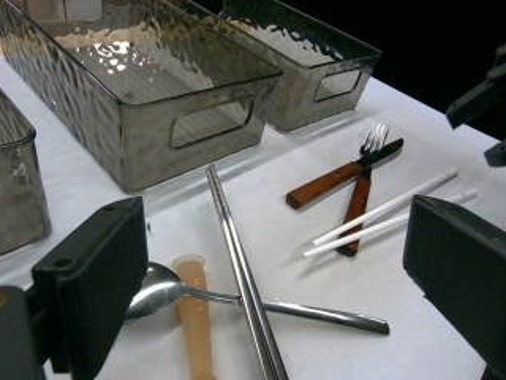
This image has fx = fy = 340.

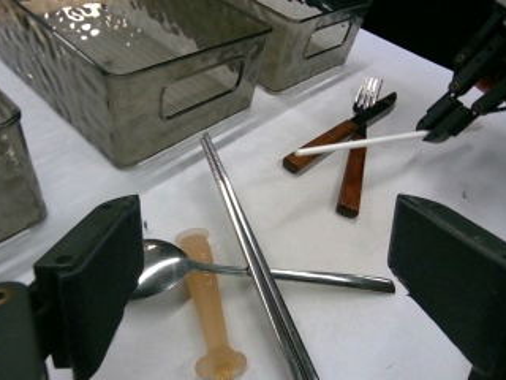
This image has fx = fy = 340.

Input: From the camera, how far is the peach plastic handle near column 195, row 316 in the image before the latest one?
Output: Somewhere near 18.7 centimetres.
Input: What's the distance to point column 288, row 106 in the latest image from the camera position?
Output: 34.9 centimetres or so.
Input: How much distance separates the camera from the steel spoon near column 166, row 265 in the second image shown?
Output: Close to 18.5 centimetres.
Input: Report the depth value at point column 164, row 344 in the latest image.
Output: Approximately 17.4 centimetres.
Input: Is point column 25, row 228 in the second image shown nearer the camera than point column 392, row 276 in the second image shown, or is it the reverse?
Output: Point column 25, row 228 in the second image shown, by the look of it.
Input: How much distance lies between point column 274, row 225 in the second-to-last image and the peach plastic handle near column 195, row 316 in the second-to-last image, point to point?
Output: That's roughly 10.3 centimetres.
